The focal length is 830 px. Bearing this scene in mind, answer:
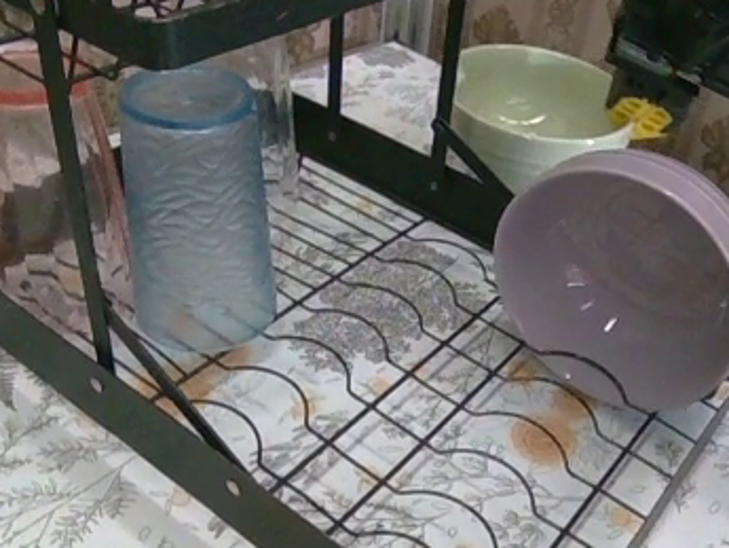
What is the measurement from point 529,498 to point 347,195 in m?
0.311

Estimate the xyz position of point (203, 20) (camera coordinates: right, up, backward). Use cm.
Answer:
(-5.4, 8.6, -29.9)

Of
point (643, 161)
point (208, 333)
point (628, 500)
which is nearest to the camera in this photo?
point (643, 161)

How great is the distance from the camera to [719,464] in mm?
467

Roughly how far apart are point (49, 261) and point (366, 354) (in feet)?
0.620

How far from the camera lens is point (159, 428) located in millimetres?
396

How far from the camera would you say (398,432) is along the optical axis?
47.6 centimetres

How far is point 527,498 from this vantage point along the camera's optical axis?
441 millimetres

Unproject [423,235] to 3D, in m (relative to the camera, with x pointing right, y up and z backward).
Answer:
(0.046, 0.028, -0.630)

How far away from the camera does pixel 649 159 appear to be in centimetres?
41.0

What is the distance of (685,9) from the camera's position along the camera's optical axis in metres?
0.519

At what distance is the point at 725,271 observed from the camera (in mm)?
414

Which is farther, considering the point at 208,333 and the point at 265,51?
the point at 265,51

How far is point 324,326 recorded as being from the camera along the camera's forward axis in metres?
0.545

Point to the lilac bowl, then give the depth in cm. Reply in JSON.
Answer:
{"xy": [628, 274], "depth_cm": 46.8}

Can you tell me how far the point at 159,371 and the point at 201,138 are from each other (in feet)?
0.381

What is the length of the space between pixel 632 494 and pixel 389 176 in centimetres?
28.9

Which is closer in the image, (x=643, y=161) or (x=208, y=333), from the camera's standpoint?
(x=643, y=161)
